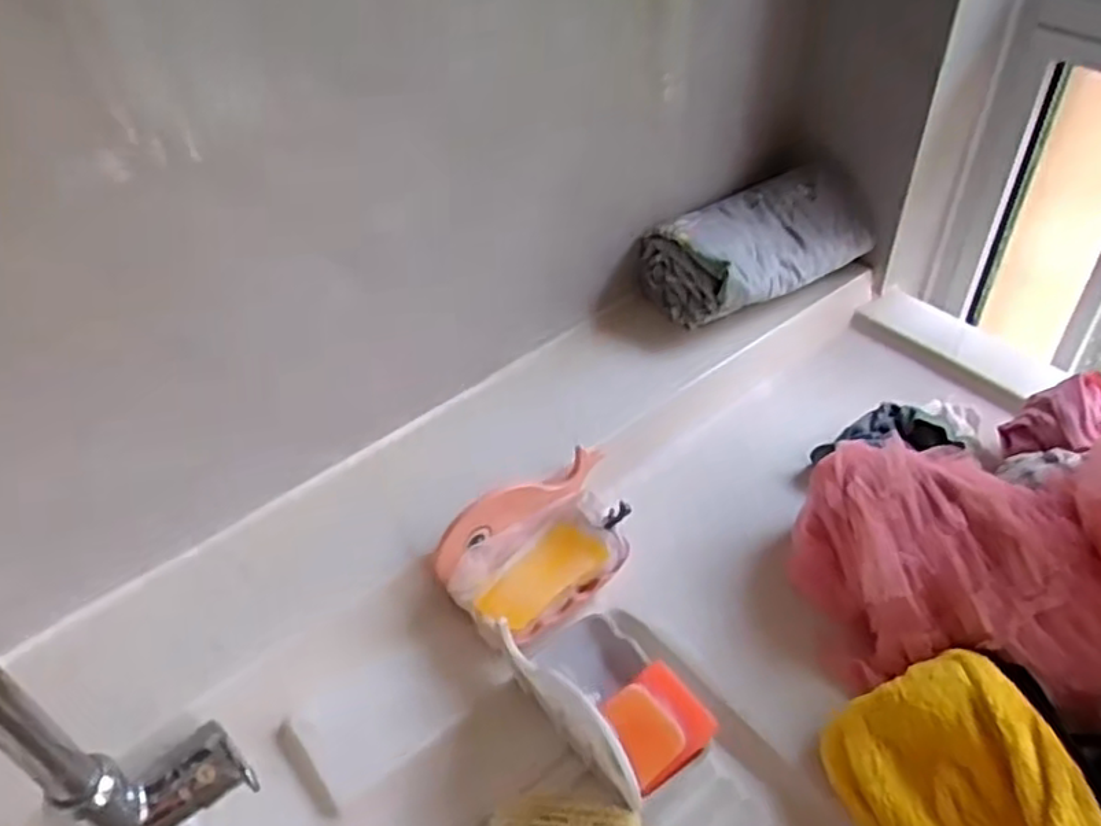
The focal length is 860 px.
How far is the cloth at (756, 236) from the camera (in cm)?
83.1
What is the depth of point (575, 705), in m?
0.534
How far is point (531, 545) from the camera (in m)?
0.609
